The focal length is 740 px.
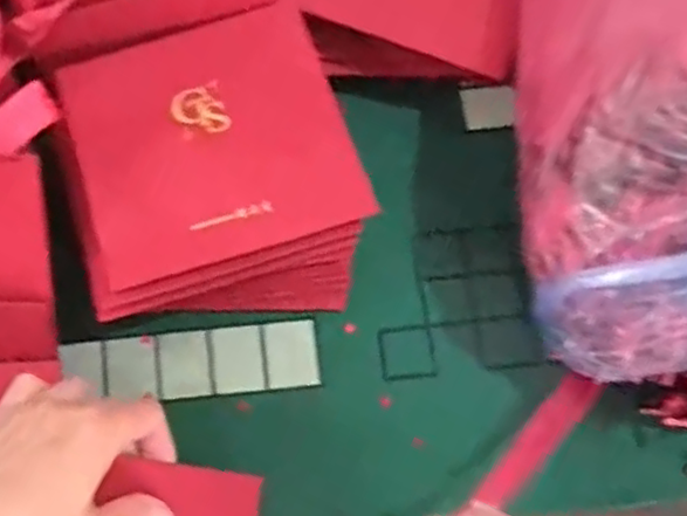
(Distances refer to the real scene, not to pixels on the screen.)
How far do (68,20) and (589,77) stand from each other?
26.4 centimetres

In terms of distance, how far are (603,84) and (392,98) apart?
150 millimetres

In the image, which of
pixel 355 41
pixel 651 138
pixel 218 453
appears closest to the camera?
pixel 651 138

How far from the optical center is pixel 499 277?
0.45 meters

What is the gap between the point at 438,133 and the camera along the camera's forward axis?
484 millimetres

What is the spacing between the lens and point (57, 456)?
0.959 ft

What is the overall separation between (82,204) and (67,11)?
101 millimetres

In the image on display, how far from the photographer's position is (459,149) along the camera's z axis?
480 millimetres

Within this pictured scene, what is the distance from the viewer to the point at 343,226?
0.39 metres

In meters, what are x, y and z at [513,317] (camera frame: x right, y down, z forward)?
(0.096, 0.038, 0.445)

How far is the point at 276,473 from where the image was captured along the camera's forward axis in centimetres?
39.7

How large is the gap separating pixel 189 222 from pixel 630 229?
0.21m

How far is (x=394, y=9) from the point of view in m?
0.46

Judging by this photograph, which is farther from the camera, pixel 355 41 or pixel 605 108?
pixel 355 41

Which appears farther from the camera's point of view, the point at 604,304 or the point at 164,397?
the point at 164,397

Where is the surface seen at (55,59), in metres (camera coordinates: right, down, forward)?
(-0.160, -0.108, 0.406)

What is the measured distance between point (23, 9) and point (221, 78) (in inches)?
4.23

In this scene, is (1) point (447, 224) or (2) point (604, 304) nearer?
(2) point (604, 304)

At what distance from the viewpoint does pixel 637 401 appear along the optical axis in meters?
0.42

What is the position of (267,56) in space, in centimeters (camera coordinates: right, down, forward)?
(-4.5, -10.8, 42.2)

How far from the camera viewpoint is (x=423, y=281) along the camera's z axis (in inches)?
17.52

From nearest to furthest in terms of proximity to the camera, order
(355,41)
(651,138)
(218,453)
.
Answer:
1. (651,138)
2. (218,453)
3. (355,41)

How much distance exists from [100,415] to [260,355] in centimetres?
12.1
